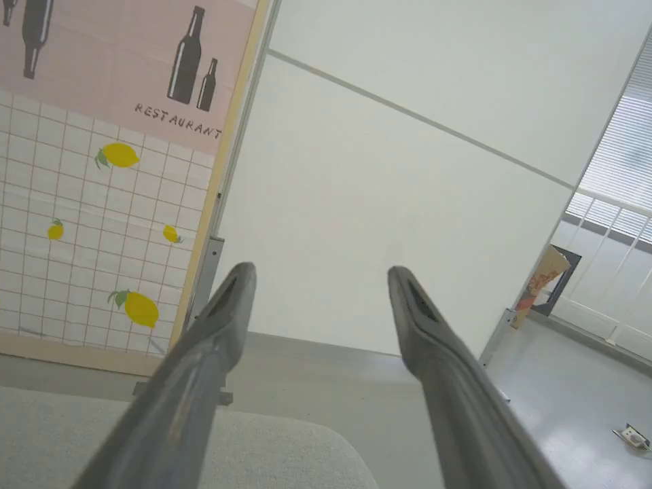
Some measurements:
**Question:** how much farther is the spot at column 618, row 283 compared to the white partition at pixel column 384, row 170
Report lengths in centimeters.
**Answer:** 136.5 centimetres.

**Question:** how much farther is the spot at column 438, row 22 compared to the spot at column 54, row 24
Report lengths in centimeters.
**Answer:** 33.9 centimetres.

**Question:** how much farther is the spot at column 561, row 96 compared to the spot at column 77, row 126
Report lengths in centimeters.
**Answer:** 44.7 centimetres.

**Question:** how much farther is the spot at column 571, row 296 compared to the spot at column 277, row 157
Report lengths in centimeters.
**Answer:** 164.0 centimetres.

